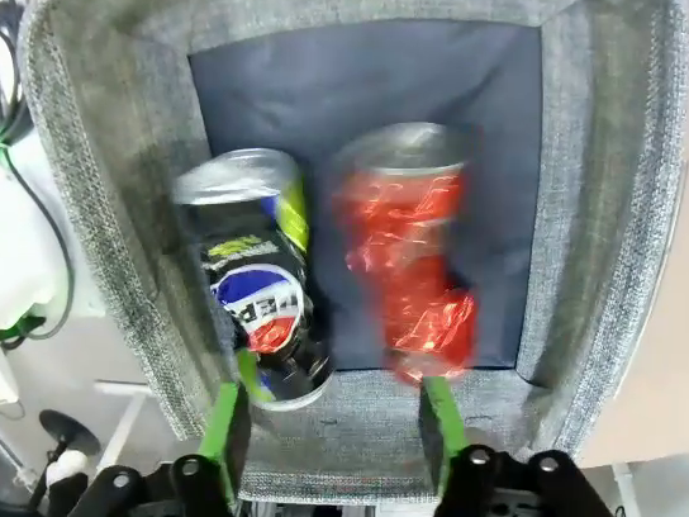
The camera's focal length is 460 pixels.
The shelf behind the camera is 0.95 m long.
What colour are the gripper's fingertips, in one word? Green
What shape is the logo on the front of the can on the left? Round, like a circle
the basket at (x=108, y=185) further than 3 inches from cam yes
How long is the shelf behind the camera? The shelf behind the camera is 0.95 m long.
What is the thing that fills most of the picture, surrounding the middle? It is a grey fabric basket or bin.
